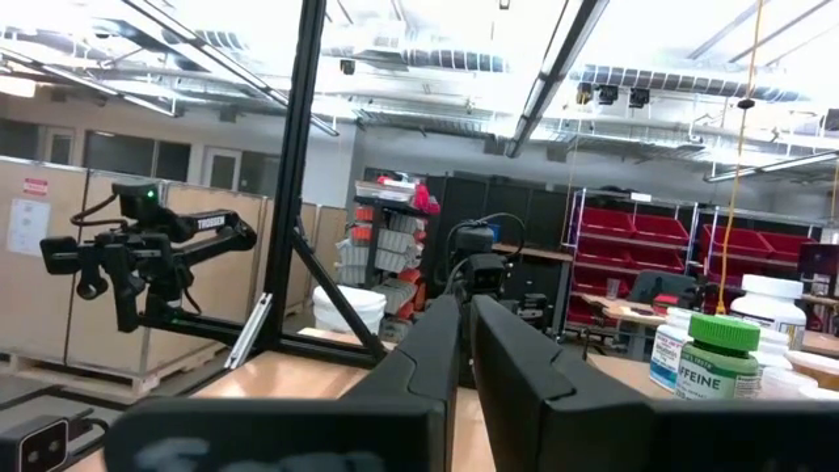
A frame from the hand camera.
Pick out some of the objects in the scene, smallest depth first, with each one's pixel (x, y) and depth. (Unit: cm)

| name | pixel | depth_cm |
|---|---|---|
| green caffeine bottle | [717, 365] | 30.4 |
| white pill bottle | [670, 337] | 44.6 |
| white pill bottle | [768, 302] | 44.8 |
| wooden pallet | [95, 382] | 218.6 |
| white paper sign | [28, 219] | 224.4 |
| white bucket | [369, 306] | 233.3 |
| red storage bin | [363, 213] | 277.4 |
| red storage bin | [578, 311] | 384.7 |
| red storage bin | [785, 248] | 387.4 |
| red storage bin | [595, 283] | 391.0 |
| red storage bin | [749, 243] | 396.8 |
| red storage bin | [643, 258] | 400.3 |
| red storage bin | [589, 251] | 404.1 |
| red storage bin | [665, 230] | 405.7 |
| red storage bin | [595, 220] | 416.7 |

